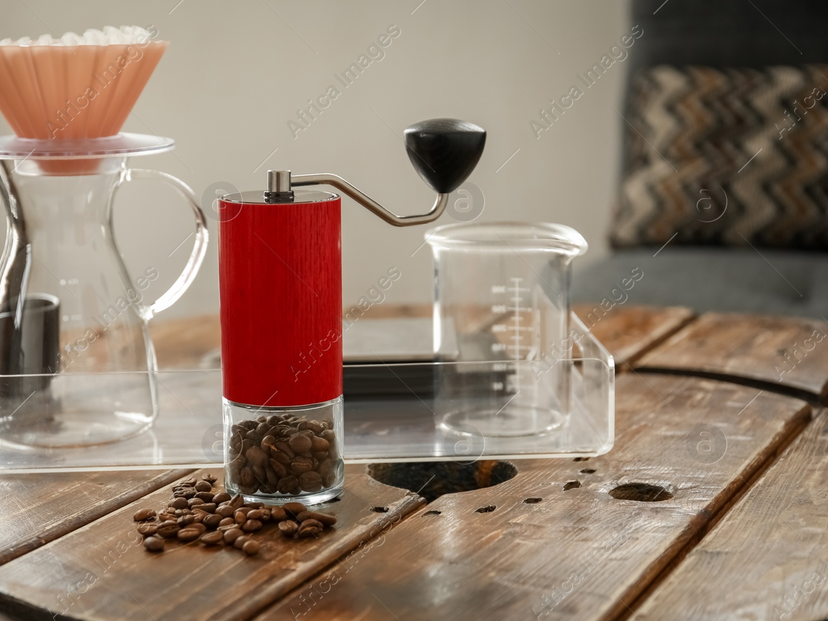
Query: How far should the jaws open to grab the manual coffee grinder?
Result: The manual coffee grinder: about 2.3 inches.
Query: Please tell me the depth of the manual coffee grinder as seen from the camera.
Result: Around 26.8 inches.
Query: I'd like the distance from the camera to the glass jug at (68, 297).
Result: The camera is 30.2 inches from the glass jug at (68, 297).
